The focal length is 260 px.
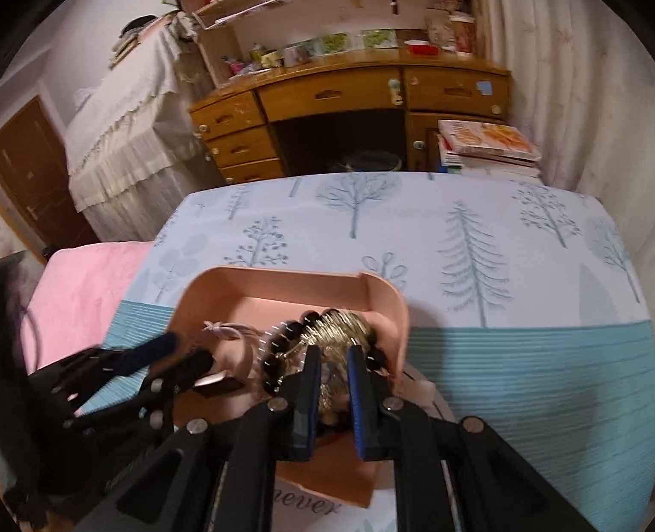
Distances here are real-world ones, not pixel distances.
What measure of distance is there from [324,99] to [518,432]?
3.048ft

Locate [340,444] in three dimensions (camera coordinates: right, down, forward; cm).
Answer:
(0.8, 11.3, 13.9)

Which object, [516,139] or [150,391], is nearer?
[150,391]

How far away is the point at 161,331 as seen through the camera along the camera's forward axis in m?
0.235

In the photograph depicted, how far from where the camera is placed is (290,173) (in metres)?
1.061

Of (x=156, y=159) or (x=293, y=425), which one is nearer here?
(x=293, y=425)

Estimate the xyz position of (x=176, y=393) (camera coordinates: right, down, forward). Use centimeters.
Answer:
(-8.4, 6.9, 11.5)

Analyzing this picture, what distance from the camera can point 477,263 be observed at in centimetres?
20.0

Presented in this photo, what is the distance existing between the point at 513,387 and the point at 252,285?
21.6cm

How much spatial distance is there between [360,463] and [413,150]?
0.916 m

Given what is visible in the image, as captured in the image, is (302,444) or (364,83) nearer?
(302,444)

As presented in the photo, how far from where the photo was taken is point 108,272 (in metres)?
0.577

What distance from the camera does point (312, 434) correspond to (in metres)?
0.067

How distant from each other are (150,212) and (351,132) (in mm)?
1178

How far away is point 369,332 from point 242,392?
10.7 cm

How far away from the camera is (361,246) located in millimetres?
240

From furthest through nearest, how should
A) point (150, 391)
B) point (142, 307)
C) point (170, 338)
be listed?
point (142, 307) > point (170, 338) > point (150, 391)

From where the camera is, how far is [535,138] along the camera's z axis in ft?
1.643

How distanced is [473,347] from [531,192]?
0.722 feet

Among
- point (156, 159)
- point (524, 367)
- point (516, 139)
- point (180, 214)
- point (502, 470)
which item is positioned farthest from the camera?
point (156, 159)

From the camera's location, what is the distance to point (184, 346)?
7.38 inches

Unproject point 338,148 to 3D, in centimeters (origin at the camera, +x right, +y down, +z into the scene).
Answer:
(5.0, -58.4, 120.4)

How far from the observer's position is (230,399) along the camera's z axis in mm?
173
